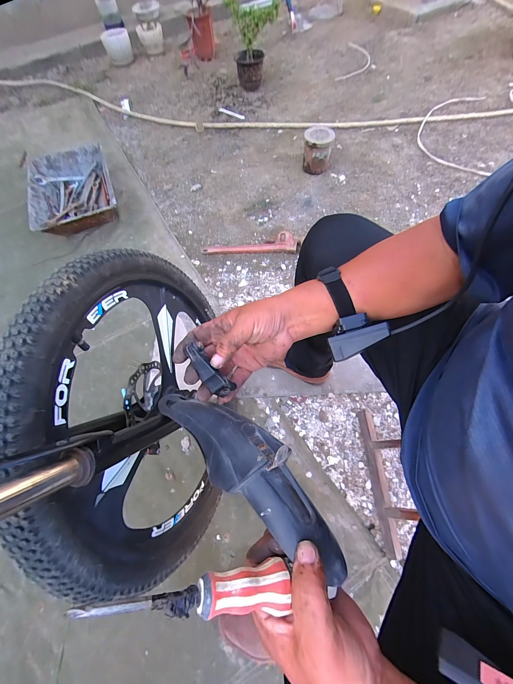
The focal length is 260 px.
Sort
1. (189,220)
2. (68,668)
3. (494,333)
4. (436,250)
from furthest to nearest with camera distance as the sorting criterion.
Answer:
1. (189,220)
2. (68,668)
3. (436,250)
4. (494,333)

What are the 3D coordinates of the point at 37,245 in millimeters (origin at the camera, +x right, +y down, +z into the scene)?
(-847, -374, 1021)

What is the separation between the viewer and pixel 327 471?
68.3 cm

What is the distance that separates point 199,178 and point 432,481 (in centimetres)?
136.3

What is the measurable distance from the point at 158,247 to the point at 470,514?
1.10 metres

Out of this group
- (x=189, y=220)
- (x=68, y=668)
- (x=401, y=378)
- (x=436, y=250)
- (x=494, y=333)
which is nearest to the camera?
(x=494, y=333)

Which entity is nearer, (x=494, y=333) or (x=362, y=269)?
(x=494, y=333)

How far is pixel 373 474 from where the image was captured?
65.3 cm

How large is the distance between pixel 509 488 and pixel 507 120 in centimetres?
171.9

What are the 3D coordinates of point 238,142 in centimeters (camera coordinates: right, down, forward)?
(-8.8, -97.5, 129.1)

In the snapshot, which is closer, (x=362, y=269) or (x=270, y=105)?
(x=362, y=269)

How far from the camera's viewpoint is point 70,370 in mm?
320

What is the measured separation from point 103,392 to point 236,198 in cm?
93.8

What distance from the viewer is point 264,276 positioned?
37.74 inches

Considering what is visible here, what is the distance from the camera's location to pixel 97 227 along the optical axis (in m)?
1.03

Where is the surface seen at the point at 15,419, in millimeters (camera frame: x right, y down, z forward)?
(-223, 71, 244)

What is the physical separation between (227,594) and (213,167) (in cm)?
145.9

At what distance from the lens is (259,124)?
4.416 feet

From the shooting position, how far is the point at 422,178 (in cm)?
108.9

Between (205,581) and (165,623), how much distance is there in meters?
0.56

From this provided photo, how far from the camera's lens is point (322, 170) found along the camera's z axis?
1141 millimetres

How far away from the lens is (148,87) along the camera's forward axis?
1.60 metres

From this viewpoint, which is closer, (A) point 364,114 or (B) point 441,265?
(B) point 441,265
